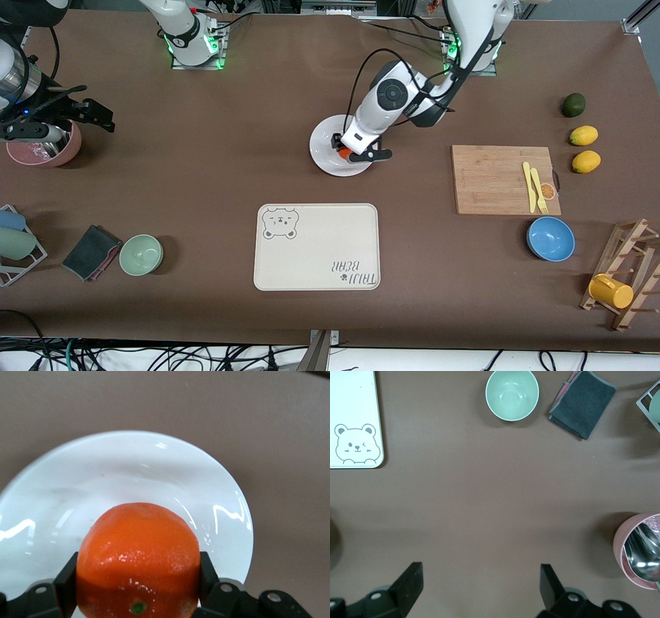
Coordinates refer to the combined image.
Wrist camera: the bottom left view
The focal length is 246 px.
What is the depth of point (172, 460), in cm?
20.5
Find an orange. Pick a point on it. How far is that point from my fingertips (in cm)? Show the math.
Where the fingertips would meet: pixel (140, 561), depth ≈ 16.4 cm
Orange: pixel (138, 561), depth ≈ 12.2 cm
Ahead = object depth - fingertip depth = 12.2 - 16.4 = -4.2 cm
Right of the fingertips ≈ 0.1 cm
Down from the fingertips ≈ -1.6 cm
Straight-line distance = sqrt(ahead^2 + right^2 + down^2) = sqrt((-4.2)^2 + 0.1^2 + (-1.6)^2) = 4.5 cm
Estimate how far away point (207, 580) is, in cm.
11.9
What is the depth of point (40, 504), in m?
0.196
